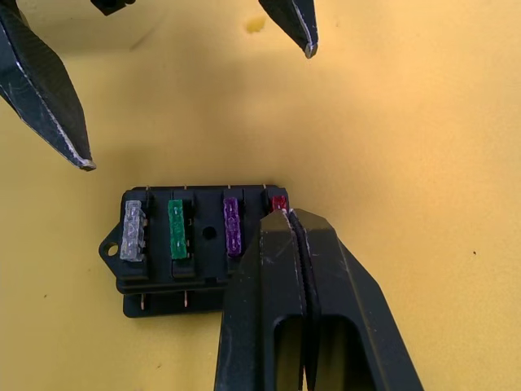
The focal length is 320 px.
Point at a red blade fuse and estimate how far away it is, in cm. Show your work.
Pixel: (232, 220)
Endpoints: (230, 197), (234, 255)
Apparent size = √((234 − 230)² + (255 − 197)²) = 58 px
Physical size ≈ 2.4 cm
Depth = focal length × physical size ÷ apparent size = 320 × 2.4 ÷ 58 = 13.2 cm
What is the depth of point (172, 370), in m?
0.12
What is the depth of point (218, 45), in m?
0.18
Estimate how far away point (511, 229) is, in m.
0.13
